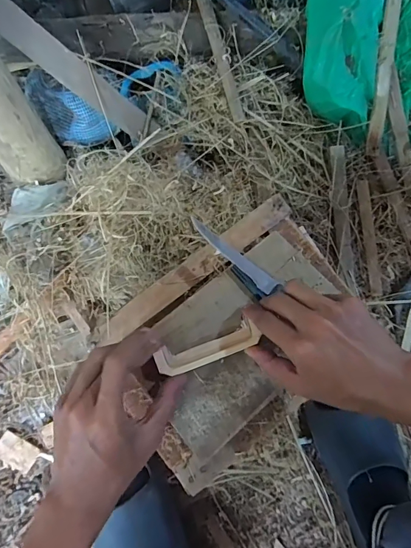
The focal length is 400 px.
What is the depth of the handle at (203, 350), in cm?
36.3
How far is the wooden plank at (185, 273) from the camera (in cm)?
44.1
